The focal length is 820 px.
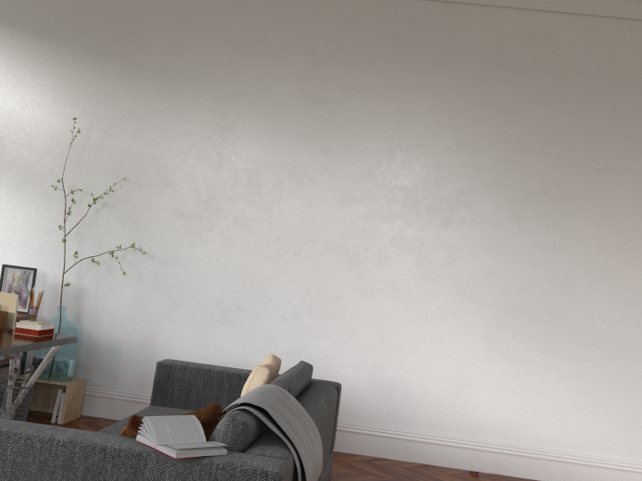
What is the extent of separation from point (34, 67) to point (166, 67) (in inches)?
44.1

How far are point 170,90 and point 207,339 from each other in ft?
6.75

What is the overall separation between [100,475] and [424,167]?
409 centimetres

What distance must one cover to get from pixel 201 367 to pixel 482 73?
3174 millimetres

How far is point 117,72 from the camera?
22.3 ft

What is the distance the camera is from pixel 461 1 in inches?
257

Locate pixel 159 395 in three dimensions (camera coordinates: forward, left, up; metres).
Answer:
(5.51, 1.07, -1.03)

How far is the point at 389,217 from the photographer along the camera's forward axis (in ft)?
21.4

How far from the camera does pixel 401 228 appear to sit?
649cm

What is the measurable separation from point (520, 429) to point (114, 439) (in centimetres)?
402

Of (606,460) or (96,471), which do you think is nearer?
(96,471)

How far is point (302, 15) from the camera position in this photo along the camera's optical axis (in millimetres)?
6670

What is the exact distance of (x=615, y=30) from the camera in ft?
21.0

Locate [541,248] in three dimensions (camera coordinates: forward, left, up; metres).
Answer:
(6.37, -1.73, -0.06)

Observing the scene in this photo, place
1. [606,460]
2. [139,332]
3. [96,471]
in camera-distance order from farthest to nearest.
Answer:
[139,332] > [606,460] > [96,471]

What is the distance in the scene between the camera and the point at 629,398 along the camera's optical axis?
624 centimetres

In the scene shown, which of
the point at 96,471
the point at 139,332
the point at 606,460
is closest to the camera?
the point at 96,471

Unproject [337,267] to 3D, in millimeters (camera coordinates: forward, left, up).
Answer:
(6530, -130, -216)

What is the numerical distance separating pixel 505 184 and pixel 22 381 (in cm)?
398

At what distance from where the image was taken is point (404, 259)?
648 cm

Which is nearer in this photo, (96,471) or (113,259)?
(96,471)

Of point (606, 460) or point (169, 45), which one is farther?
point (169, 45)

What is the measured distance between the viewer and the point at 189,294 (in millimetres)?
6648
